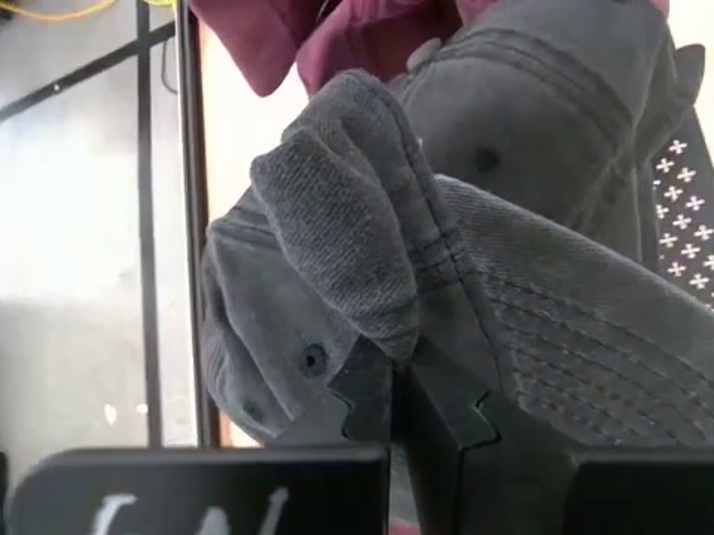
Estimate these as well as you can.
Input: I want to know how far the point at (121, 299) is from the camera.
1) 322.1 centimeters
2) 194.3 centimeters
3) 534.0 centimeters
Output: 2
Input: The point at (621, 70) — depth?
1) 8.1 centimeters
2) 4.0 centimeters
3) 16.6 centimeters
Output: 3
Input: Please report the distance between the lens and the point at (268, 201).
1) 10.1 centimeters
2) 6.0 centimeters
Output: 1
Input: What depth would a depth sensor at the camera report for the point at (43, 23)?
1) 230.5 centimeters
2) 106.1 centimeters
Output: 1
